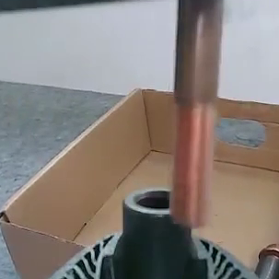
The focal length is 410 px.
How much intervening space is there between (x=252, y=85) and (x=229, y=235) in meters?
0.214

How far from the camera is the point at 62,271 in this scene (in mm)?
105

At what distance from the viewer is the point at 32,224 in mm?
262

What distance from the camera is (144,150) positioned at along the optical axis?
1.259ft

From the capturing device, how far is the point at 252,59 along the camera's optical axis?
43.8 cm

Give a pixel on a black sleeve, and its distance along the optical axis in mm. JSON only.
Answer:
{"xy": [150, 225], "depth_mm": 103}

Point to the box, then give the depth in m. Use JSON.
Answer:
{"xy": [70, 189], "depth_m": 0.293}

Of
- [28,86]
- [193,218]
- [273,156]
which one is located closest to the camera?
[193,218]

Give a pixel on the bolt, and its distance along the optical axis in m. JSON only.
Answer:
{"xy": [198, 114], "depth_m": 0.085}

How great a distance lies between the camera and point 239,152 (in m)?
0.359

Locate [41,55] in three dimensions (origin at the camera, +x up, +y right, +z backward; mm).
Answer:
(105, -122, -564)

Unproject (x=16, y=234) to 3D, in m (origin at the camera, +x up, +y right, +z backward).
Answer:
(-0.052, -0.067, -0.238)

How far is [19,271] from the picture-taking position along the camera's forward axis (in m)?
0.255

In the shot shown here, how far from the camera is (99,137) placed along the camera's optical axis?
32.1 centimetres

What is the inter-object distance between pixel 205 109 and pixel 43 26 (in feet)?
1.602

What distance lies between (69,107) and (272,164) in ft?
0.916

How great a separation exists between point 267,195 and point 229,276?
240mm

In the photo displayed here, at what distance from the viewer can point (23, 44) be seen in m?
0.568

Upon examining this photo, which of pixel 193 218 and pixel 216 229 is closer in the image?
pixel 193 218

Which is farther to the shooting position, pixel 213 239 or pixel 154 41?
pixel 154 41
